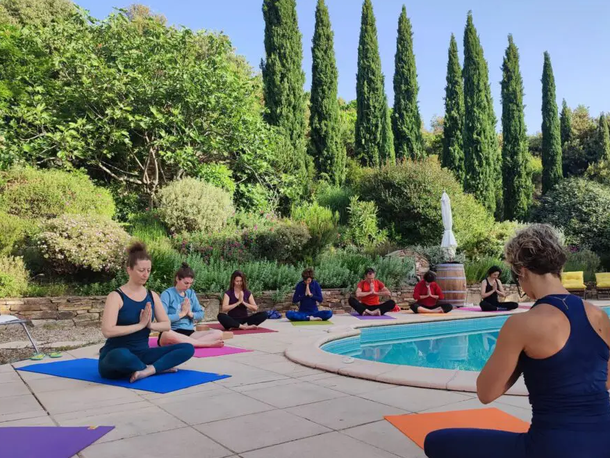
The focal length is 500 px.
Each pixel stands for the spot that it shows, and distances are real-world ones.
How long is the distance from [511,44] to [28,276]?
25.8 meters

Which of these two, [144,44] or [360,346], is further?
[144,44]

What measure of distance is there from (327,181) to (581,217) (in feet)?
34.5

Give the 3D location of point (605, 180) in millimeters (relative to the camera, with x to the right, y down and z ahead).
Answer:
(14652, -2373, 24001)

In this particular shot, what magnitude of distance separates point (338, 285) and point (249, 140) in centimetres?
626

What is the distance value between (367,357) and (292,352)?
1498 mm

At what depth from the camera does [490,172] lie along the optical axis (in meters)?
23.0

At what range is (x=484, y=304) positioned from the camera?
1053 cm

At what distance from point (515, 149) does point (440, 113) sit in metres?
26.9

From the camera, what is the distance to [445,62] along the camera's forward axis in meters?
26.2

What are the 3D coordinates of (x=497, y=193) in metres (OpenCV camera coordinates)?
(9.69, -1.79, 25.00)

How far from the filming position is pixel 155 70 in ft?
46.6

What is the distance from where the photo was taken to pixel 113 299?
409cm

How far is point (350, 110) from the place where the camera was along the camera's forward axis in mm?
35138

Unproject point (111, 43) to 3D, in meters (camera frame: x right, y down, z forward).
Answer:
(-5.34, -5.12, 14.25)

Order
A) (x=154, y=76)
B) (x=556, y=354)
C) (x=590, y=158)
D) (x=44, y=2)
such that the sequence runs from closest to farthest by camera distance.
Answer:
1. (x=556, y=354)
2. (x=154, y=76)
3. (x=44, y=2)
4. (x=590, y=158)

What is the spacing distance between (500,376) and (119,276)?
28.0 feet

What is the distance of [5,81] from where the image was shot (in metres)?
14.4

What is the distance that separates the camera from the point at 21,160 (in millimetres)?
12727

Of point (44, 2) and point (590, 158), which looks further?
point (590, 158)

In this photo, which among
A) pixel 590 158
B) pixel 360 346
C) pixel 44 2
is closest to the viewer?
pixel 360 346

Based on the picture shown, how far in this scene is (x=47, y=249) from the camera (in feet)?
29.6

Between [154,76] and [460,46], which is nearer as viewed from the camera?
[154,76]
